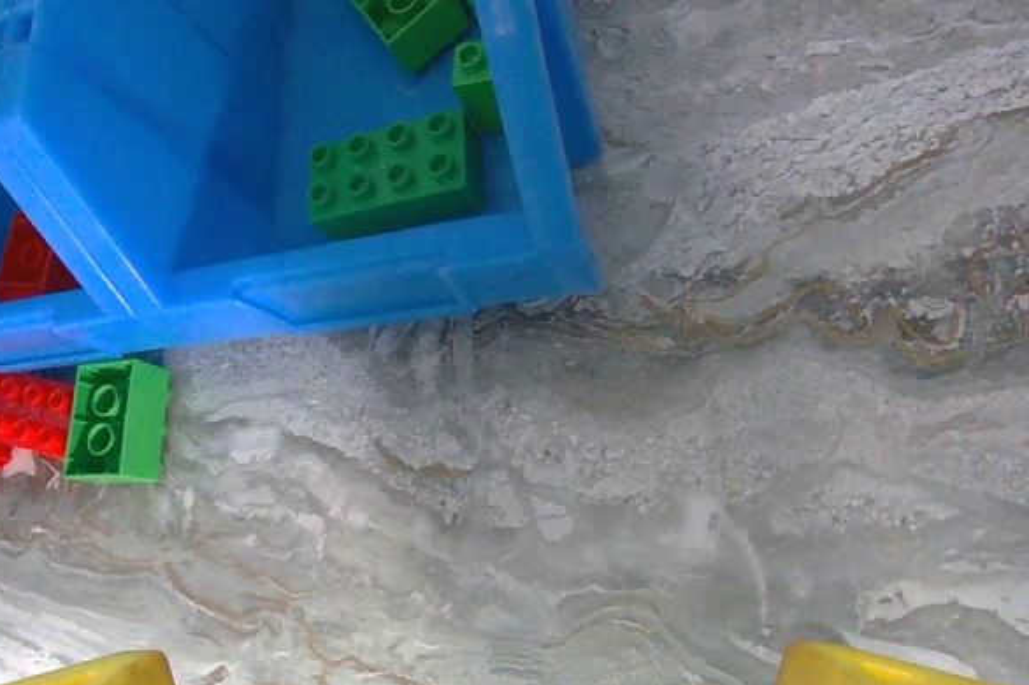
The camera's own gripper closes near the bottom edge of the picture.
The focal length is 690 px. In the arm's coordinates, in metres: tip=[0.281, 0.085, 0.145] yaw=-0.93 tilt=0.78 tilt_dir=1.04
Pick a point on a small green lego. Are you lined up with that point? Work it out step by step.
Small green lego: pixel (473, 79)
Spot straight below the gripper: (627, 638)
Gap right in the image ≈ -0.031 m
Gap up in the image ≈ 0.184 m
Image right, in the arm's axes = (cos(yaw), sin(yaw)) = (cos(-0.93), sin(-0.93)) = (0.598, -0.802)
Image up, in the arm's axes = (-sin(yaw), cos(yaw)) = (0.802, 0.598)
Move = gap right · image right + gap up · image up = -0.031 · (0.598, -0.802) + 0.184 · (0.802, 0.598) = (0.129, 0.135) m
Goal = tip + move = (0.281, 0.085) + (0.129, 0.135) = (0.410, 0.220) m
Length of the move = √(0.129² + 0.135²) = 0.187 m
Lined up (within 0.02 m)? 0.187 ≥ 0.02, so no
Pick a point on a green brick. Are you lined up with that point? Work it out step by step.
Green brick: pixel (118, 429)
Spot straight below the gripper: (627, 638)
Gap right in the image ≈ -0.193 m
Gap up in the image ≈ 0.082 m
Image right, in the arm's axes = (cos(yaw), sin(yaw)) = (cos(-0.93), sin(-0.93)) = (0.598, -0.802)
Image up, in the arm's axes = (-sin(yaw), cos(yaw)) = (0.802, 0.598)
Move = gap right · image right + gap up · image up = -0.193 · (0.598, -0.802) + 0.082 · (0.802, 0.598) = (-0.050, 0.204) m
Goal = tip + move = (0.281, 0.085) + (-0.050, 0.204) = (0.231, 0.289) m
Length of the move = √((-0.050)² + 0.204²) = 0.210 m
Lined up (within 0.02 m)? 0.210 ≥ 0.02, so no
